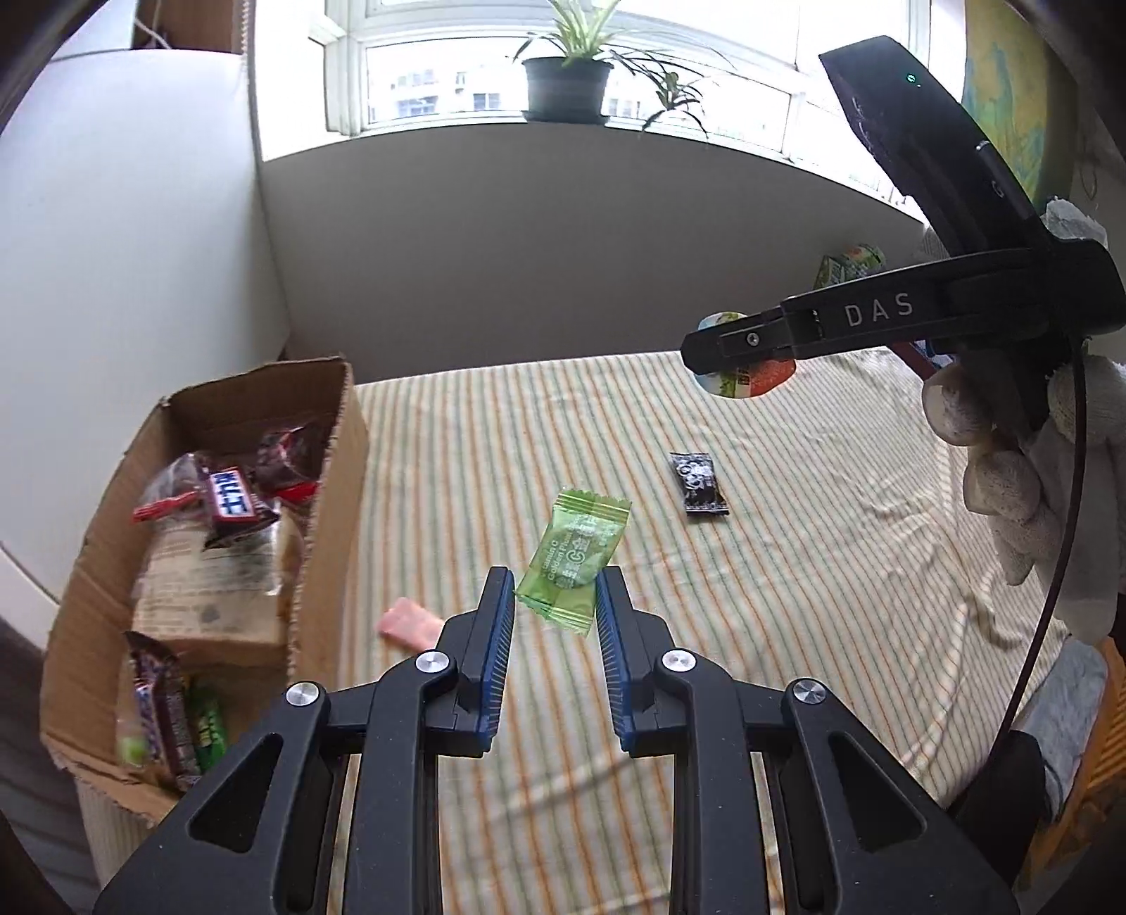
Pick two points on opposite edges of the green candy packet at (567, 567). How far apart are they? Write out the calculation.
Real size ≈ 4.2 cm
Opposite edges: (549, 621), (593, 492)
Apparent size = √((593 − 549)² + (621 − 492)²) = 136 px
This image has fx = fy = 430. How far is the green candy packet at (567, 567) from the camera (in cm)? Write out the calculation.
Distance from the camera = focal length × real size ÷ apparent size = 430 × 4.2 ÷ 136 = 13.3 cm
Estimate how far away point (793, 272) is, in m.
0.78
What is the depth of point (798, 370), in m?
0.37
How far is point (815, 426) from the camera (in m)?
0.31
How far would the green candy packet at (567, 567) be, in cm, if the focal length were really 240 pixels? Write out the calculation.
Distance from the camera = focal length × real size ÷ apparent size = 240 × 4.2 ÷ 136 = 7.4 cm
